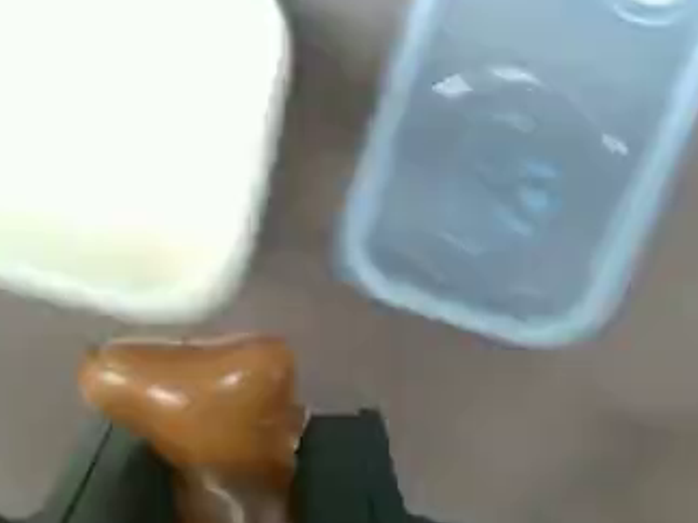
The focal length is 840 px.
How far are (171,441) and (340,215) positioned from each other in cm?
23.1

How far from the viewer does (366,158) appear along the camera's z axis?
34.2 centimetres

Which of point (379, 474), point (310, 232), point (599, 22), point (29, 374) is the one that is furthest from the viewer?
point (29, 374)

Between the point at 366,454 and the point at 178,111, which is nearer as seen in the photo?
the point at 366,454

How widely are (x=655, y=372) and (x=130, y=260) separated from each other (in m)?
0.23

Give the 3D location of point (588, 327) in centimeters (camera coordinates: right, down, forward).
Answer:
(10.0, 2.7, 36.2)

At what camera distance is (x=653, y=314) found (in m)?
0.36

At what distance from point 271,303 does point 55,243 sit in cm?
11.0

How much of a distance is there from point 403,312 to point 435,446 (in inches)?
2.66

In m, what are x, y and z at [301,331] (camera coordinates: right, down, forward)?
(-0.022, 0.031, 0.373)

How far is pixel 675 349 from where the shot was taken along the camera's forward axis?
365 millimetres

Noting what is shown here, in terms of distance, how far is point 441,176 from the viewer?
34.3cm

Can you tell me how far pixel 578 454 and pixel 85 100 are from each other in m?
0.26

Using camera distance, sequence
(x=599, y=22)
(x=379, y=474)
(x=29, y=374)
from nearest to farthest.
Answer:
1. (x=379, y=474)
2. (x=599, y=22)
3. (x=29, y=374)

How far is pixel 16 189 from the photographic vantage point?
307mm

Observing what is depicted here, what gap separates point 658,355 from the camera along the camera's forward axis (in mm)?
367

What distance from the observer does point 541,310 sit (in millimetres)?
361

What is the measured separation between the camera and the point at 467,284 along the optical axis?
0.36 m

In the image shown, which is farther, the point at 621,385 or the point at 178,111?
the point at 621,385

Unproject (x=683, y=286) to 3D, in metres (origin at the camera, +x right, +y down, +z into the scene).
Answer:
(0.137, 0.010, 0.355)

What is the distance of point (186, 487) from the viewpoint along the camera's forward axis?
0.424ft

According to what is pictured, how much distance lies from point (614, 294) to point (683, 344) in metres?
0.04

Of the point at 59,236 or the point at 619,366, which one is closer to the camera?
the point at 59,236
